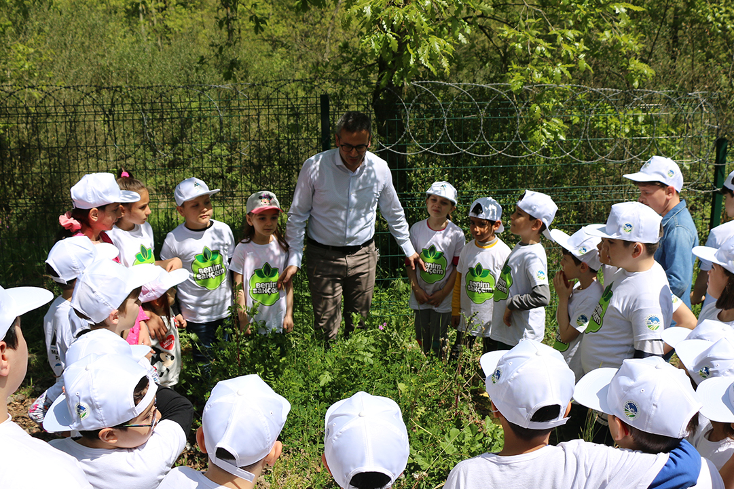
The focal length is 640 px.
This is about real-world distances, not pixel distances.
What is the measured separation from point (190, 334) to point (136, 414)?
9.18 ft

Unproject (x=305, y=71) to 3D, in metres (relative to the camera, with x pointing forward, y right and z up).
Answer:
(17.37, -1.64, 4.63)

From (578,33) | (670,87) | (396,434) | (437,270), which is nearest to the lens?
(396,434)

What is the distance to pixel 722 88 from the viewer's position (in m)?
12.5

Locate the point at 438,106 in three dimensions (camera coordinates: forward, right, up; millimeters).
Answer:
(7012, 779, 1497)

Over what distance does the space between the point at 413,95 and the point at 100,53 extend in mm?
11637

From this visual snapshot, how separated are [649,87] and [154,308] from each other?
10.0 meters

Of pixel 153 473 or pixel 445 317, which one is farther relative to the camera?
pixel 445 317

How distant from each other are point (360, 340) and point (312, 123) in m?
3.10

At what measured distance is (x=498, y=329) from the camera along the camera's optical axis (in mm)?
4622

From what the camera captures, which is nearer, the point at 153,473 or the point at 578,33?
the point at 153,473

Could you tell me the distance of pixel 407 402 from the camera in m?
4.26

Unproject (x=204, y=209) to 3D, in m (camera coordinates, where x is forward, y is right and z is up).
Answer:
(4.98, -1.25, 0.27)

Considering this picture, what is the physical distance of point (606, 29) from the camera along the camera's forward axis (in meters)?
7.33

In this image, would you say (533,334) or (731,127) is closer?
(533,334)

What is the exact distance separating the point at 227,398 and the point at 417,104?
5.37 m

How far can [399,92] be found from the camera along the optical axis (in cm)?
700

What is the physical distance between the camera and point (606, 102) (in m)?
7.34

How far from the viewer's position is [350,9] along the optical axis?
544cm

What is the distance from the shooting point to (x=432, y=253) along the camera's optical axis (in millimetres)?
5281

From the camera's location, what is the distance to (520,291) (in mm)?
4446

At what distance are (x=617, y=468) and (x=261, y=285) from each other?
3.34 m

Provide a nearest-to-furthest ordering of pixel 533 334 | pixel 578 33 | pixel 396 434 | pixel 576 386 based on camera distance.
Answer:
pixel 396 434 → pixel 576 386 → pixel 533 334 → pixel 578 33
